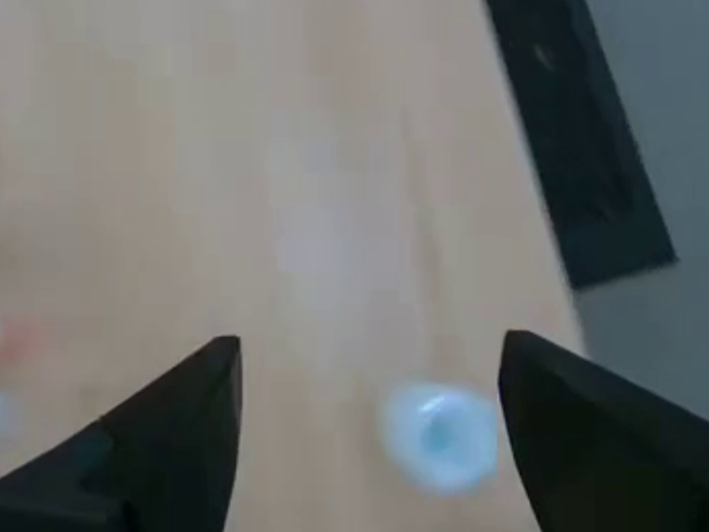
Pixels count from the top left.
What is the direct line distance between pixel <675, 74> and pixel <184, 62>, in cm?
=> Just about 130.3 cm.
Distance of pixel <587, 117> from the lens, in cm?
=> Its depth is about 85.1 cm.
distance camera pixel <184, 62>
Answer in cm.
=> It's 29.0 cm away.
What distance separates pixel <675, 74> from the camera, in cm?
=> Estimated at 134.5 cm.
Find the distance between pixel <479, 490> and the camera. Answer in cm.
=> I'd estimate 27.8 cm.
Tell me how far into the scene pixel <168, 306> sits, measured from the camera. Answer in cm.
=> Looks like 27.4 cm.
